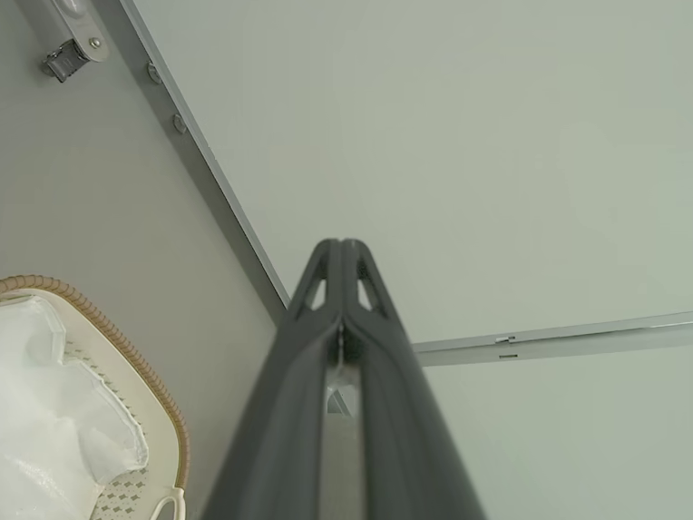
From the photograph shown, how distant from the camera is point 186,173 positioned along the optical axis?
2.478 feet

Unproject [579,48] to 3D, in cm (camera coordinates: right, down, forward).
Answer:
(30.5, -27.8, 57.9)

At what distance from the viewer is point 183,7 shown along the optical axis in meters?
0.61

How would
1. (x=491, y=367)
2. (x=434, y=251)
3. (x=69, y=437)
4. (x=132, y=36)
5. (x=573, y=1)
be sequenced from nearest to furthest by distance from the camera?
1. (x=69, y=437)
2. (x=573, y=1)
3. (x=132, y=36)
4. (x=434, y=251)
5. (x=491, y=367)

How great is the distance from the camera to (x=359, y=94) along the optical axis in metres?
0.66

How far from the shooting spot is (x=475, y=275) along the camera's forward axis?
804 millimetres

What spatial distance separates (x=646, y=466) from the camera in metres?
0.99

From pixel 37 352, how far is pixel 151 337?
0.883 feet

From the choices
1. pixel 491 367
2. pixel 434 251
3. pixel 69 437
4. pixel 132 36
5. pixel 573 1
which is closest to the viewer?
pixel 69 437

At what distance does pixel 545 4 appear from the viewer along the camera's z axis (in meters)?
0.56

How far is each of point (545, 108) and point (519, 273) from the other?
0.29m

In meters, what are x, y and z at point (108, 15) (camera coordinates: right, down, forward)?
(-0.352, -0.363, 0.626)

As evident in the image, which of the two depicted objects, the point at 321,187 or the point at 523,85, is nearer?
the point at 523,85

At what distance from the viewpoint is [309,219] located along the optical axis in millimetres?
781

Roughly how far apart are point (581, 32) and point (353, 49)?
298mm

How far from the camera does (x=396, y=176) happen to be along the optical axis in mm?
718

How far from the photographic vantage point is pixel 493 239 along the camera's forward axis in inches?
29.90

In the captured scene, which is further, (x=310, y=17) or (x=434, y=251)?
(x=434, y=251)

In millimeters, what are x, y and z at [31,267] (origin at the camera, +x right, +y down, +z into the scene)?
(-380, 8, 508)

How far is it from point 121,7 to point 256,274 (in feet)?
1.62

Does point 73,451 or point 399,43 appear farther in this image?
point 399,43

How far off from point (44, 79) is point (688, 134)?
0.86 m

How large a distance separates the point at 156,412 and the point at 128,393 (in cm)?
3.7
